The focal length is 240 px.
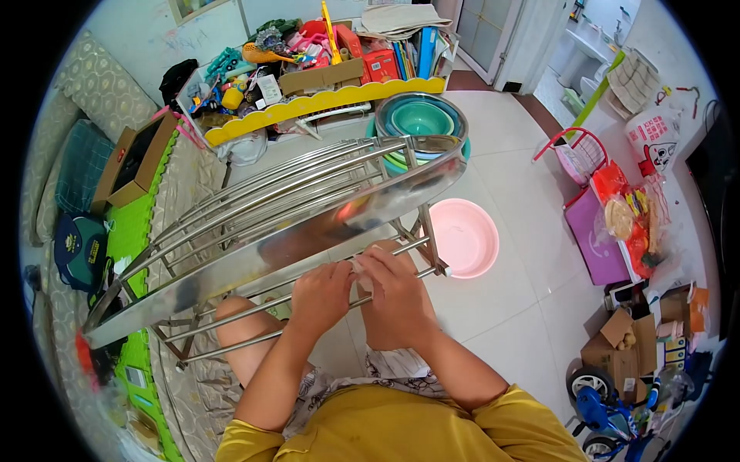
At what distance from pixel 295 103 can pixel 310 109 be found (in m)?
0.089

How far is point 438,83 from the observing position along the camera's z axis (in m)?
0.986

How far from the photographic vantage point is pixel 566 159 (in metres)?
0.992

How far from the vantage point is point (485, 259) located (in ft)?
2.970

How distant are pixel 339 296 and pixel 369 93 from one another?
3.179 ft

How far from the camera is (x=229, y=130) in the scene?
0.833 meters

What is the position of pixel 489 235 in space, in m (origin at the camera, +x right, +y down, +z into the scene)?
(0.440, 0.015, 0.892)

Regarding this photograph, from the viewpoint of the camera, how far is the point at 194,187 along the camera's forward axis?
2.330 ft

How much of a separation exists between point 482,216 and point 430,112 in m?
0.487

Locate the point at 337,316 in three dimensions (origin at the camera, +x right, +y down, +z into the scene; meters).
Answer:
(-0.062, 0.120, 0.316)

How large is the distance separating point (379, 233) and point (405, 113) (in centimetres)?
52.0

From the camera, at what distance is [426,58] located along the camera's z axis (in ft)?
2.820

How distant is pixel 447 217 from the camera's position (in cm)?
95.9

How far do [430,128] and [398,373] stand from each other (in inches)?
36.29

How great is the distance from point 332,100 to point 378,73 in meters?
0.237

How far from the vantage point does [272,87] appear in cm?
79.0

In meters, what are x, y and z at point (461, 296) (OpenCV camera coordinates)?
(0.335, 0.273, 0.924)

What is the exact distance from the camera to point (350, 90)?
2.986ft
